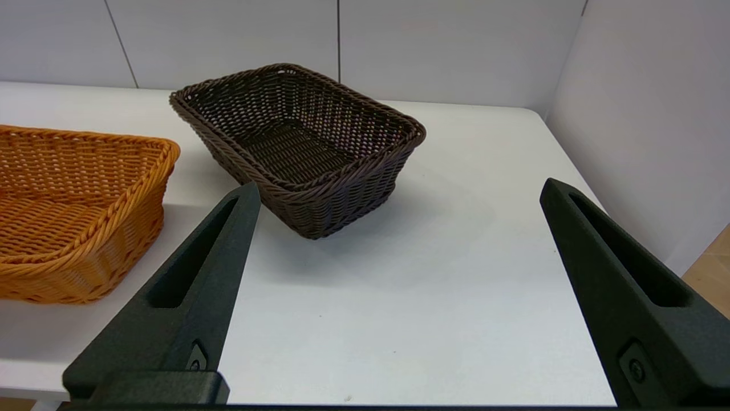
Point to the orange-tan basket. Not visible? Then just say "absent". (74, 211)
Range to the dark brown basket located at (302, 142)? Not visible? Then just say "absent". I'd say 58 centimetres.
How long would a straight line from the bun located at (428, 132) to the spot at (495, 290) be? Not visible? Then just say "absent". absent
